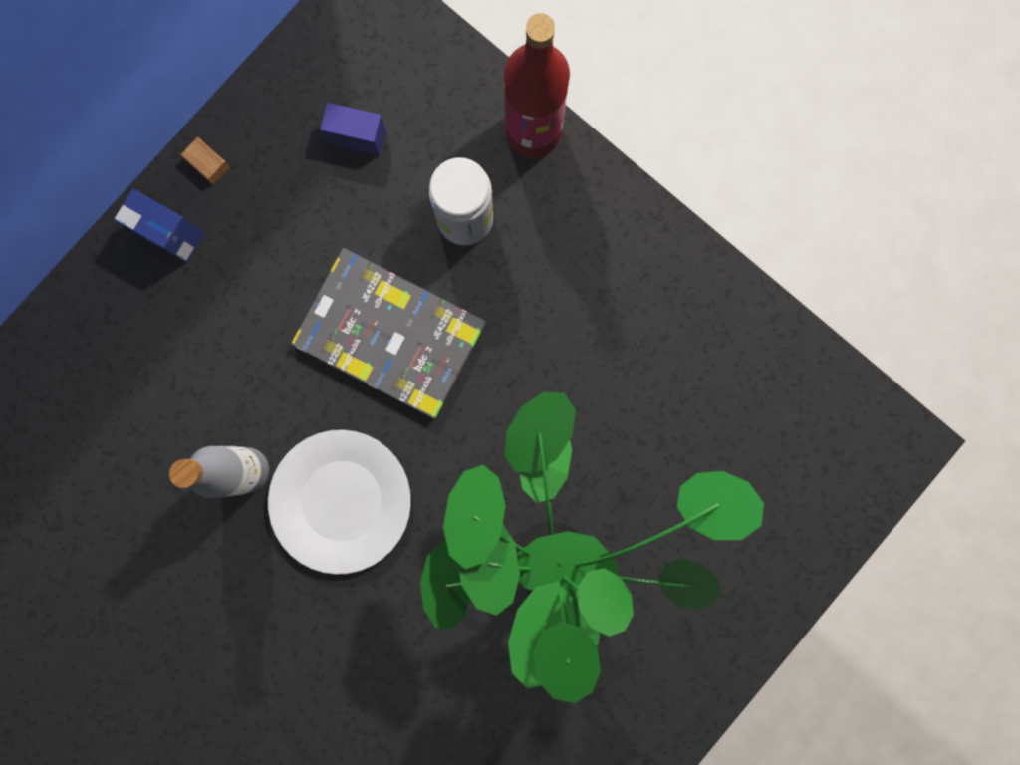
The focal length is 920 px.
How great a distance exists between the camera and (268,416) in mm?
1213

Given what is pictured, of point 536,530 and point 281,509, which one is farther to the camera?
point 281,509

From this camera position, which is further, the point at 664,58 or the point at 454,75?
the point at 664,58

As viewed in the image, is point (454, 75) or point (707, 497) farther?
point (454, 75)

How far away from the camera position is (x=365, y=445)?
1195mm

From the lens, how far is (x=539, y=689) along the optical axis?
118.4cm

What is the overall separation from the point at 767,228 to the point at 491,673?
4.043 ft

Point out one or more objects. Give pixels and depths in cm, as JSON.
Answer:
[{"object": "plate", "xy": [339, 501], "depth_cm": 120.0}, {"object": "jar", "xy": [461, 201], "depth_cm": 108.5}]

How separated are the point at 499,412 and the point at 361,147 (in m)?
0.397

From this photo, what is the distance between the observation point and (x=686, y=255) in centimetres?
123.0

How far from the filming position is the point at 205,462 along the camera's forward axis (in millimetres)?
1016

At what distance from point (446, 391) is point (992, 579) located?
54.84 inches

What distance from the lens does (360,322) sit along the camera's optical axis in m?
1.200

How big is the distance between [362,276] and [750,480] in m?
0.573

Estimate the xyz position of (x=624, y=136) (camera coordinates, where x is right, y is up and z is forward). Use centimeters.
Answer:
(25.0, 53.9, 202.4)

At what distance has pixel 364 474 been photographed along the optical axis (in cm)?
120.3

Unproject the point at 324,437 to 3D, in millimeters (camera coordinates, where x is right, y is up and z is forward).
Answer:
(-240, -72, 1194)

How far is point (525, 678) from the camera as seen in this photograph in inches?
35.90
